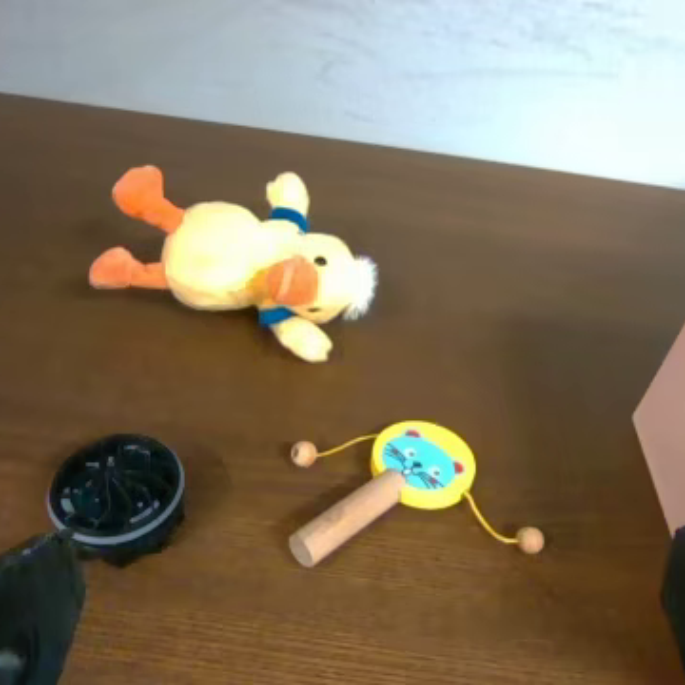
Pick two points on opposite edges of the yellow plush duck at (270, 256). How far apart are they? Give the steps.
Actual size ≈ 15.3 cm
Edges: (116, 203), (373, 292)
Size in pixels = √((373 - 116)² + (292 - 203)²) = 272 px
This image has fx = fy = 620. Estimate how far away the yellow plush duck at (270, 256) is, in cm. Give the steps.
Distance = focal length × actual size / size in pixels = 620 × 15.3 / 272 = 34.9 cm
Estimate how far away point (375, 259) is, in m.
0.44
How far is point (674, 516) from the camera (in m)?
0.29
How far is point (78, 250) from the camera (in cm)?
40.3
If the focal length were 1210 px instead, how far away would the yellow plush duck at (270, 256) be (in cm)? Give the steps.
Distance = focal length × actual size / size in pixels = 1210 × 15.3 / 272 = 68.1 cm
